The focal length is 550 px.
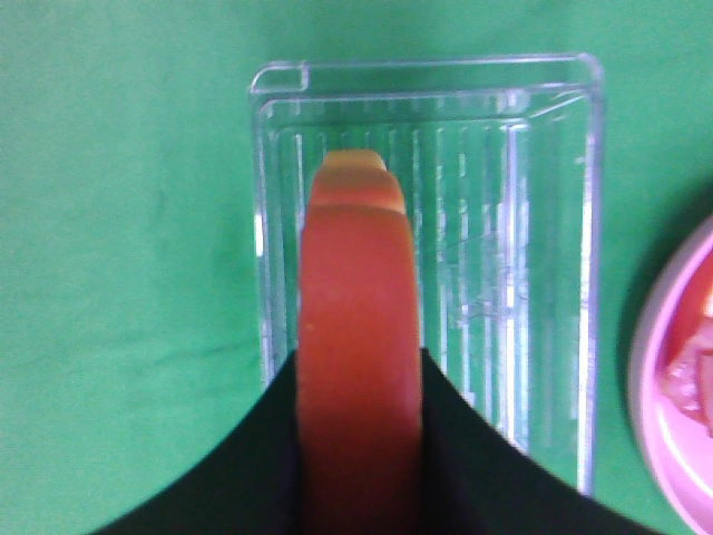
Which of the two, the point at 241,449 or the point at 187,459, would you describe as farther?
the point at 187,459

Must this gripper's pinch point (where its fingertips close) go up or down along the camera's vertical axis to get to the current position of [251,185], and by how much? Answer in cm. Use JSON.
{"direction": "up", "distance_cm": 5.8}

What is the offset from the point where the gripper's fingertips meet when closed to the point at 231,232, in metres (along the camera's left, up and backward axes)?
(0.056, 0.037, -0.127)

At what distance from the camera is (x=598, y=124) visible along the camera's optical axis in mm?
262

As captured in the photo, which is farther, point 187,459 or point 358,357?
point 187,459

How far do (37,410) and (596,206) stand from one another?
0.27 metres

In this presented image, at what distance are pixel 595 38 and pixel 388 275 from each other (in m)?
0.23

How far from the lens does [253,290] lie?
25.2cm

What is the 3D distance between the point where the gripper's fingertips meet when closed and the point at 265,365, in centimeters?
13.7

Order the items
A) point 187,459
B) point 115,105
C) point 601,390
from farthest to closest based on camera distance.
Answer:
point 601,390
point 187,459
point 115,105

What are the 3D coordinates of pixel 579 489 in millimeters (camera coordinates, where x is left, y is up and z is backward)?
(-115, -126, -283)

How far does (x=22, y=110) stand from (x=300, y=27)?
0.12 metres

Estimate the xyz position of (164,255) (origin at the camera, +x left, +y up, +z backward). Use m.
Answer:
(0.085, -0.006, -0.246)

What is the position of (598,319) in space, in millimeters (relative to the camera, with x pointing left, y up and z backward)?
(-121, -38, -275)

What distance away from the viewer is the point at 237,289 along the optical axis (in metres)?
0.25

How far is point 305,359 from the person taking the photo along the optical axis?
84 mm

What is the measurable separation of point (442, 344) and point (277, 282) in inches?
3.34

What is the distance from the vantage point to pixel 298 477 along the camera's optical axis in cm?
8.3

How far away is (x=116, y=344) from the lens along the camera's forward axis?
0.813ft

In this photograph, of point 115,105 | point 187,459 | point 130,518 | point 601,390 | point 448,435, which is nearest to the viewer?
point 130,518

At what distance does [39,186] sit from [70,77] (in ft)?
0.16

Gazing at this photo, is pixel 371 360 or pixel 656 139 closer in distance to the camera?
pixel 371 360

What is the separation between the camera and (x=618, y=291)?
0.28 m

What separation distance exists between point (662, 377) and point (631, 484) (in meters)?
0.06

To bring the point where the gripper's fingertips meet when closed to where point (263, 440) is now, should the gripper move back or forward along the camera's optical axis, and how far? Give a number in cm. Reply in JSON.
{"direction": "back", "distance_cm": 3.9}

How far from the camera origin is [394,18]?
0.25 metres

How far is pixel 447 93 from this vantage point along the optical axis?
0.817 ft
